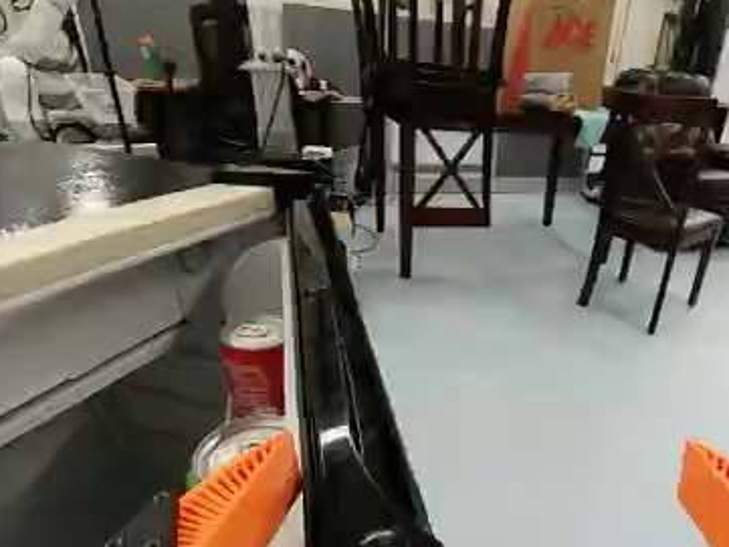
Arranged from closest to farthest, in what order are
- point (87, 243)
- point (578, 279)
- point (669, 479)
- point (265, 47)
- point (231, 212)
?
point (87, 243) → point (231, 212) → point (669, 479) → point (265, 47) → point (578, 279)

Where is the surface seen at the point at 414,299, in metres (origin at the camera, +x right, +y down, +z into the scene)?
(0.229, 0.116, 2.174)

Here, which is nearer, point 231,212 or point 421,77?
point 231,212

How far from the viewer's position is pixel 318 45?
386.7cm

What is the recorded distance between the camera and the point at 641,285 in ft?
7.37

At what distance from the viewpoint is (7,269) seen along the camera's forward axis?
35.0 centimetres

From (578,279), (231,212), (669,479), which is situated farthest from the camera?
(578,279)

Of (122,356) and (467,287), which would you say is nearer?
(122,356)

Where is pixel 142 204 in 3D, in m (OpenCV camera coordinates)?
(-0.174, -0.053, 0.470)

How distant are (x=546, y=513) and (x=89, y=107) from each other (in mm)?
2500

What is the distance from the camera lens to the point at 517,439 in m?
1.28

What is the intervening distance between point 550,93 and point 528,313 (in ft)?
3.45

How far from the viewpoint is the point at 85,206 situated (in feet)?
1.50

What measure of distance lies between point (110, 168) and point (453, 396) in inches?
45.38

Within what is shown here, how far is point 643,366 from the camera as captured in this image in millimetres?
1568

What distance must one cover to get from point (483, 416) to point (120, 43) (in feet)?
10.01

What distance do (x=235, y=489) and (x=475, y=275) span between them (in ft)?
7.72

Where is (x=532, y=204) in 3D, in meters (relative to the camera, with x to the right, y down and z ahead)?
(1.321, -0.559, 3.736)

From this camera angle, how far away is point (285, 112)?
2114 millimetres

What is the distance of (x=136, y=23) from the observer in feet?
10.89

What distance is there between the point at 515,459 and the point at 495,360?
508mm

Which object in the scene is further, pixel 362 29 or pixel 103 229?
pixel 362 29

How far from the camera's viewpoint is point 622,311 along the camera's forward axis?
1.98m
